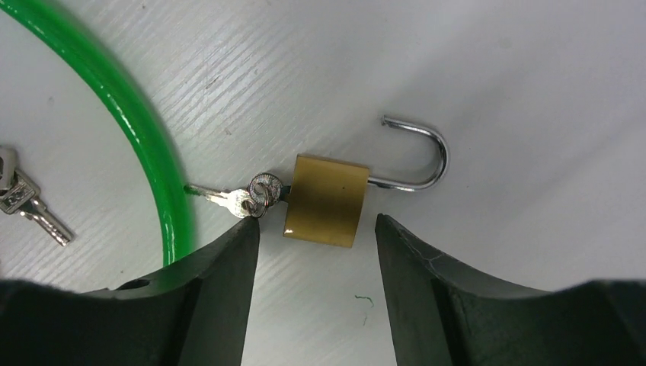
How much approach distance remains between the fingertips and the key located at (20, 201)?
6 millimetres forward.
Please check if the fingers are aligned to the small brass padlock located at (330, 182) within 40 millimetres. Reply YES or NO.
YES
If the hand keeps moving straight where it points, how far until the fingertips are level with the small brass padlock located at (330, 182)?
The small brass padlock located at (330, 182): 8 millimetres.
